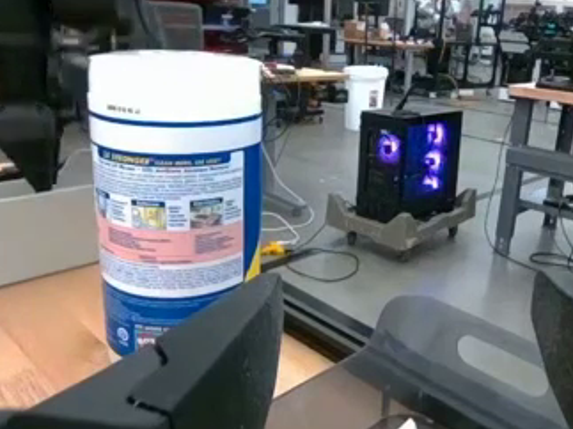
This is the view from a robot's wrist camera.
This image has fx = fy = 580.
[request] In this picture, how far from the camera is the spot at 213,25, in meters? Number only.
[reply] 3.534
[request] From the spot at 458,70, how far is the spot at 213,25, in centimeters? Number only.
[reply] 242.5
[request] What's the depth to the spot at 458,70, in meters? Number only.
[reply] 4.944
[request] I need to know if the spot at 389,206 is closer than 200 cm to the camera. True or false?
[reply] false
